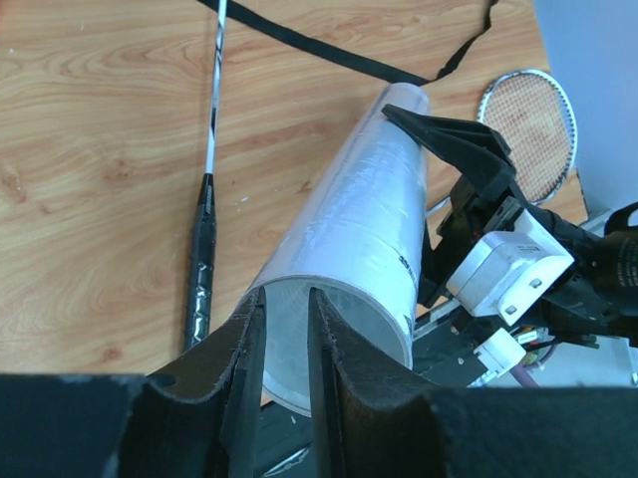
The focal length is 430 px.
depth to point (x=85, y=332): 370 mm
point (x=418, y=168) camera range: 280 mm
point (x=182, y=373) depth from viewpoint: 74 mm
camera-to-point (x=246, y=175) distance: 455 mm
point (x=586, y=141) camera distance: 788 mm
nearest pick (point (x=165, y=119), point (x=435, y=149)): point (x=435, y=149)
